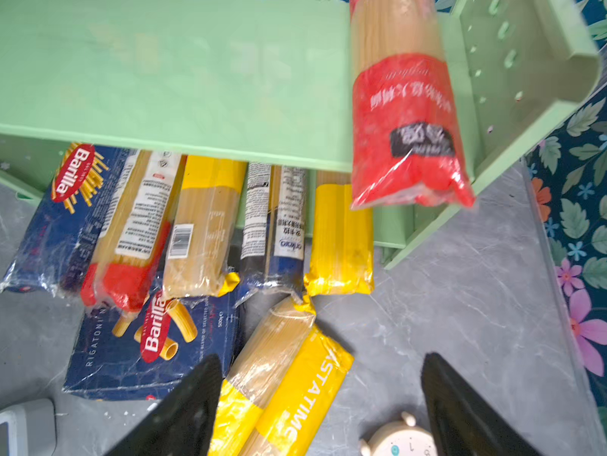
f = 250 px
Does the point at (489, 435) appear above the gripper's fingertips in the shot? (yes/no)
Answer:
No
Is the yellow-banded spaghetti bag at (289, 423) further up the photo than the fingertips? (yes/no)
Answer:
No
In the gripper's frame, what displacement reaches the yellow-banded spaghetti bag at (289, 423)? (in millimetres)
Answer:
Left: 36 mm; down: 285 mm; forward: 124 mm
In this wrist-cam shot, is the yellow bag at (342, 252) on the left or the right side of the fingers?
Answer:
Right
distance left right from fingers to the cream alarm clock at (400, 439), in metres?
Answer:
Right: 0.107 m
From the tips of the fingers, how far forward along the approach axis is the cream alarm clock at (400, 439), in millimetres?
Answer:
112 mm
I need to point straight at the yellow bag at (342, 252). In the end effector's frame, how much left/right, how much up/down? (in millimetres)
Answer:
Right: 30 mm; down: 70 mm
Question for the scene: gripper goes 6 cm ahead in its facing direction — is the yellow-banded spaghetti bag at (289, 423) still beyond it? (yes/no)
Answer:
Yes
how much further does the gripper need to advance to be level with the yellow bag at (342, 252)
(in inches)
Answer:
6.9 in
